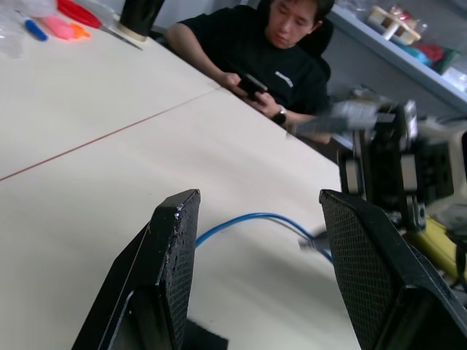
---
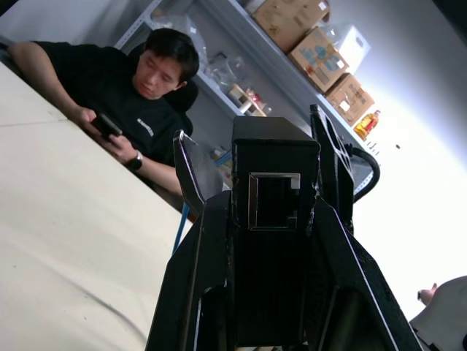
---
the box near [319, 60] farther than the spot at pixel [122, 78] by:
13.7 inches
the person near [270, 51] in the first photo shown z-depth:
40.1 inches
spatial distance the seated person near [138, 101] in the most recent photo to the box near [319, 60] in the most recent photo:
34.1 inches
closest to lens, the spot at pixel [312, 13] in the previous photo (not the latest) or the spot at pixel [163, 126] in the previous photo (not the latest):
The spot at pixel [163, 126] in the previous photo (not the latest)
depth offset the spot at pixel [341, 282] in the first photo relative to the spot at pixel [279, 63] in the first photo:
-37.1 inches
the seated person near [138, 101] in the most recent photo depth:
41.0 inches
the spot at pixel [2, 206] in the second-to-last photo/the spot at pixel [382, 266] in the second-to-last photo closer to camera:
The spot at pixel [382, 266] in the second-to-last photo
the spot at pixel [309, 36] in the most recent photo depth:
52.5 inches
